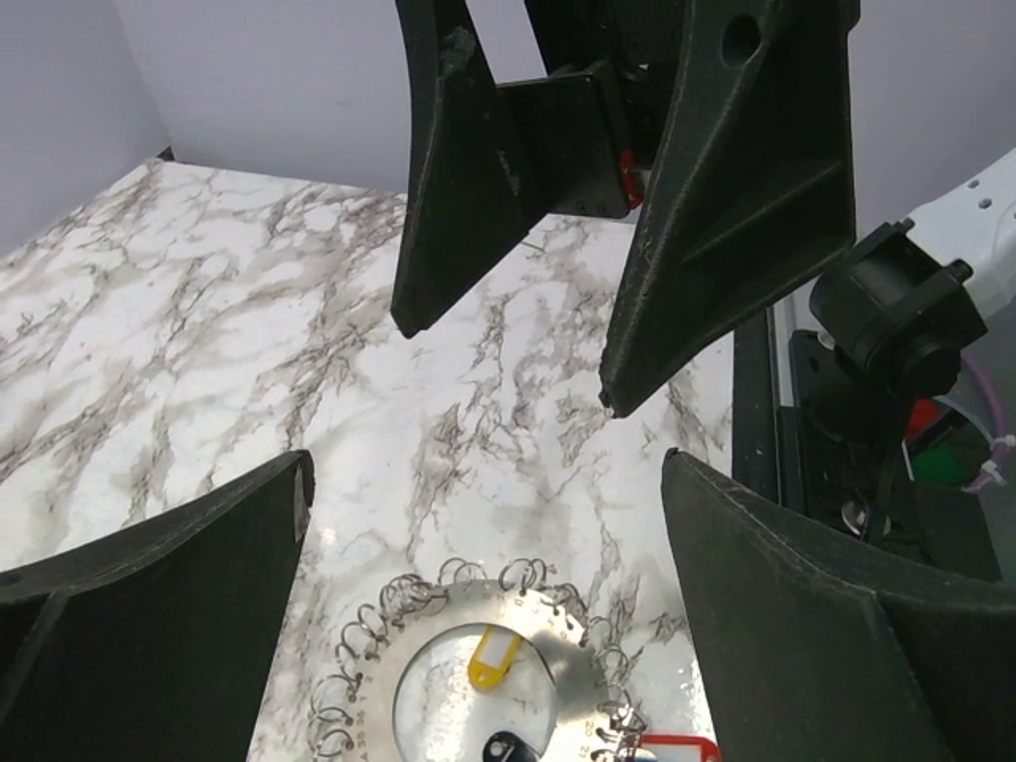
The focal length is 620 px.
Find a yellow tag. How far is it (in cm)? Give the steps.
Position in the image: (496, 651)
Edges: (477, 689), (506, 631)
Size in the image = sqrt((506 - 477)^2 + (689 - 631)^2) = 65 px
Actual size ≈ 3.4 cm
Depth = focal length * actual size / size in the image = 620 * 3.4 / 65 = 32.4 cm
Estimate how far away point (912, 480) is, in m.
0.426
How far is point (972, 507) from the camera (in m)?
0.414
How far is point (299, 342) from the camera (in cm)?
53.0
